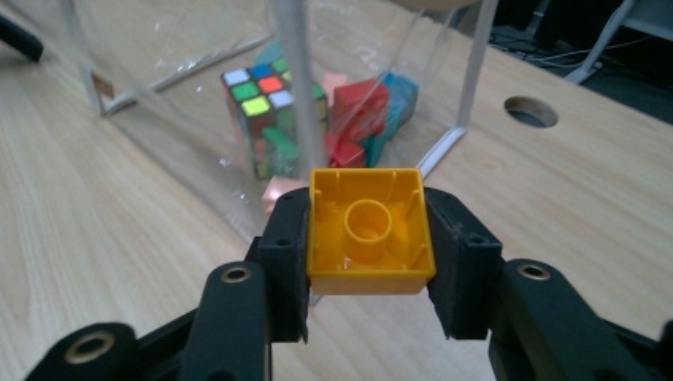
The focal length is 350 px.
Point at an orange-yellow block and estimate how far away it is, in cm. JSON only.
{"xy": [370, 243], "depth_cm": 8.8}
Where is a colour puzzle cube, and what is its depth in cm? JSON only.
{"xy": [257, 84], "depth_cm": 23.0}
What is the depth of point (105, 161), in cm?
25.6
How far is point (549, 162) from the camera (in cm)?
27.9
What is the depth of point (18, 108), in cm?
29.3
